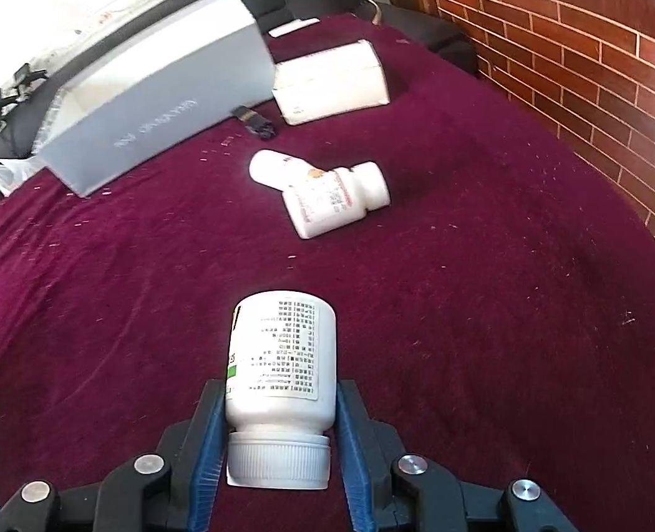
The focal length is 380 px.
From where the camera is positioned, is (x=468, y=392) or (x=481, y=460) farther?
(x=468, y=392)

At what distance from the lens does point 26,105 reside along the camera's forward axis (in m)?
1.087

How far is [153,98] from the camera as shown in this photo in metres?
0.345

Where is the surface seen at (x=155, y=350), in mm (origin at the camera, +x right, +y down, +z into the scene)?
(-111, 55, 229)

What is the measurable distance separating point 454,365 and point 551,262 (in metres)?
0.085

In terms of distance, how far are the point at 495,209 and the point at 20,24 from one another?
5.923ft

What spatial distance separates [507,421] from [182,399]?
0.174 meters

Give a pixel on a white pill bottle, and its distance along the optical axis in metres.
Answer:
(282, 367), 0.099 metres

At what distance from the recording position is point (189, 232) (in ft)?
0.973

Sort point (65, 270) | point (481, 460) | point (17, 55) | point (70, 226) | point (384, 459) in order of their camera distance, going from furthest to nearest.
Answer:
point (17, 55)
point (70, 226)
point (65, 270)
point (481, 460)
point (384, 459)

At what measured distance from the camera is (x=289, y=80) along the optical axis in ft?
1.089

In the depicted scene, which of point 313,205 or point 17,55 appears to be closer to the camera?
point 313,205

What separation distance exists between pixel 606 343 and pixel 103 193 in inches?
19.13

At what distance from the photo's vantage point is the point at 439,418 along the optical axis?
16.1 cm

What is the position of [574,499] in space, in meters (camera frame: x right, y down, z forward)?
(0.111, 0.095, 0.118)

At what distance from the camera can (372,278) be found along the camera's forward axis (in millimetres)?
221

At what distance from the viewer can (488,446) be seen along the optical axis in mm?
146

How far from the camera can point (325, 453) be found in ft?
0.313
